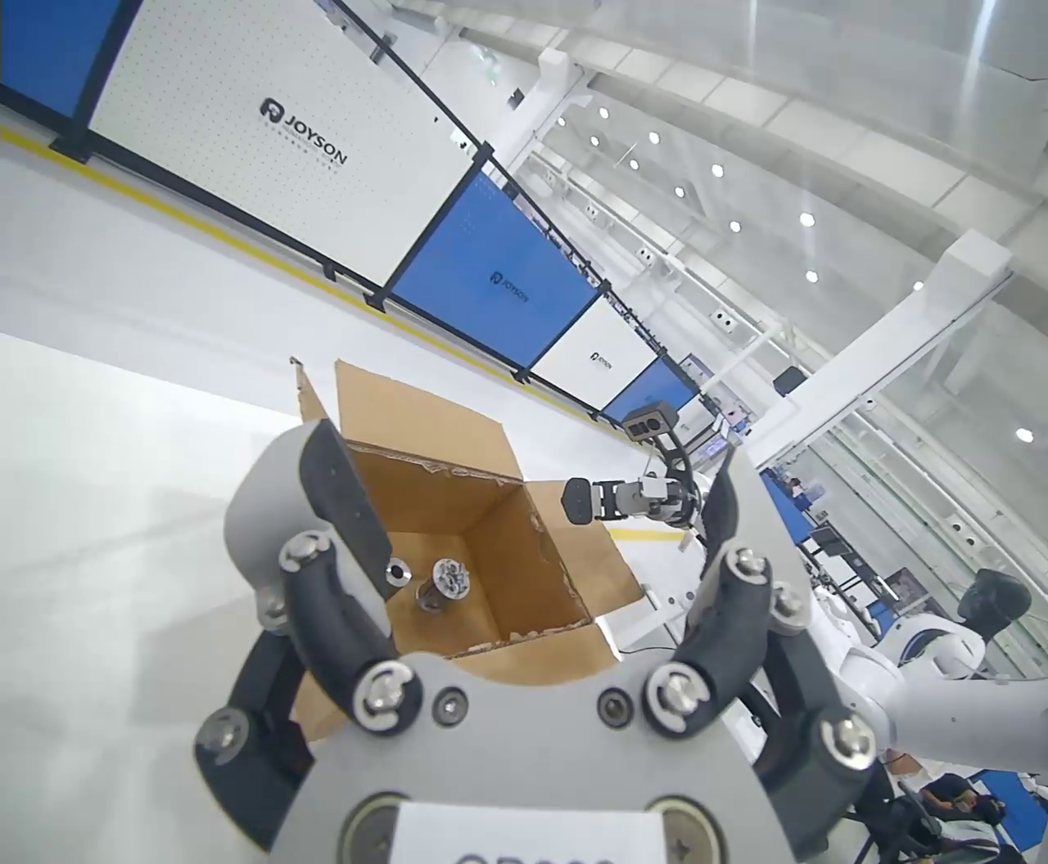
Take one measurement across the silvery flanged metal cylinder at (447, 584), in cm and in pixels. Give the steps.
Actual size ≈ 7.7 cm
Endpoints: (428, 611), (461, 565)
Size in the image = √((461 − 428)² + (611 − 565)²) = 57 px
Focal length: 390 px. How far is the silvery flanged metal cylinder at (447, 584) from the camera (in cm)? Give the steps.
Distance = focal length × actual size ÷ size in the image = 390 × 7.7 ÷ 57 = 52.7 cm
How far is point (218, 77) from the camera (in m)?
1.493
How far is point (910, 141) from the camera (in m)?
3.949
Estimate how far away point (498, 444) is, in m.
0.646
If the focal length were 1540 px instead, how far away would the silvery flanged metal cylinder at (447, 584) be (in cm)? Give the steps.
Distance = focal length × actual size ÷ size in the image = 1540 × 7.7 ÷ 57 = 208.0 cm
